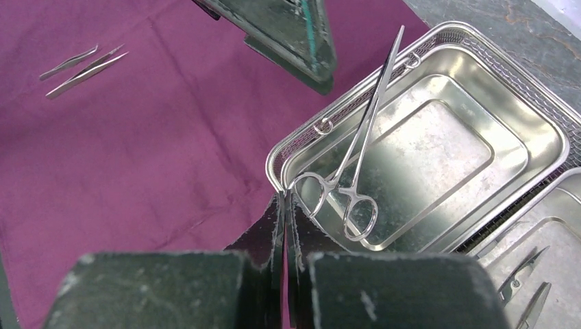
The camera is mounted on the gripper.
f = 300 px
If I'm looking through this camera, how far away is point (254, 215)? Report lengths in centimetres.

33.5cm or so.

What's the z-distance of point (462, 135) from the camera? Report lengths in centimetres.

32.1cm.

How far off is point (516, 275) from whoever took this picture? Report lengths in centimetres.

Estimated at 28.1cm.

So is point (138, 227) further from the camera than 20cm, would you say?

Yes.

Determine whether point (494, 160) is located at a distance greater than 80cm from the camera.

No.

